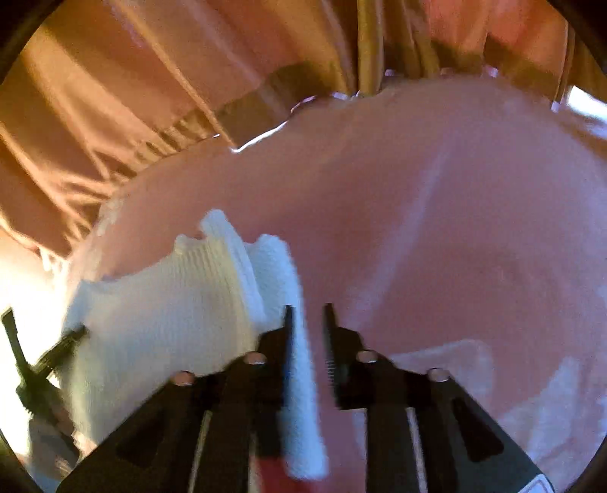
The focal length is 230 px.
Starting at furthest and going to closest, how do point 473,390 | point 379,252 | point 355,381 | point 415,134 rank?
point 415,134
point 379,252
point 473,390
point 355,381

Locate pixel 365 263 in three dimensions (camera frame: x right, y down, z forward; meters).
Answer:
(0.046, 0.009, 0.180)

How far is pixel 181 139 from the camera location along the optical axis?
0.364 m

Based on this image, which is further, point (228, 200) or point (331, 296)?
point (228, 200)

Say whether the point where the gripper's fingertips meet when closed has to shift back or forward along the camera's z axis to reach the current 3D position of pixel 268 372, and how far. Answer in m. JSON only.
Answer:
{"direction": "back", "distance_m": 0.054}

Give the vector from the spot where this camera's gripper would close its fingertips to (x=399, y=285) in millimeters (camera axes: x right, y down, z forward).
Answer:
(68, -12, 35)

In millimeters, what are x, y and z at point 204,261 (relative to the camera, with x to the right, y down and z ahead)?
(-99, 9, 214)

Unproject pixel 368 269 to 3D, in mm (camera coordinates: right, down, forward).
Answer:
(48, 13, 177)

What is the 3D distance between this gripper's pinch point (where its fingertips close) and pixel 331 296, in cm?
5.1

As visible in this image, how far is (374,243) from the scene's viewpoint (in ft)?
0.607

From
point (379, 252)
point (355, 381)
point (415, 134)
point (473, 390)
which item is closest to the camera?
point (355, 381)

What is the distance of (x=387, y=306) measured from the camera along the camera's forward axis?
0.160 metres

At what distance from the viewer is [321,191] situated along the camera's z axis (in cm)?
22.5

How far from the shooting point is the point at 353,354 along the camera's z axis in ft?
0.276

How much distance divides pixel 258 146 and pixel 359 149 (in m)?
0.143

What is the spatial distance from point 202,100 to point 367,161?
9.26 inches

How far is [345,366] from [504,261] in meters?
0.165

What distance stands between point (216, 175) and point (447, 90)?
37.5cm

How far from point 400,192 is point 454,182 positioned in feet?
0.194

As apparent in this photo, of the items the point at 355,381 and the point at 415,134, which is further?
the point at 415,134

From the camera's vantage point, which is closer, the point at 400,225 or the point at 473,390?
the point at 473,390

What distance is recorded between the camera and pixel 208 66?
0.210m

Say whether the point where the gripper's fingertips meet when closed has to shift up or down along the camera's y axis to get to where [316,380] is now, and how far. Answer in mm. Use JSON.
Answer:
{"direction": "down", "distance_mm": 55}

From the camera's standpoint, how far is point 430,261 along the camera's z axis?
0.165 m

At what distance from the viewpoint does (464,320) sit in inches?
5.37

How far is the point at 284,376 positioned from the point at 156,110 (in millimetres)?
436

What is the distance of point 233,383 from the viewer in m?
0.066
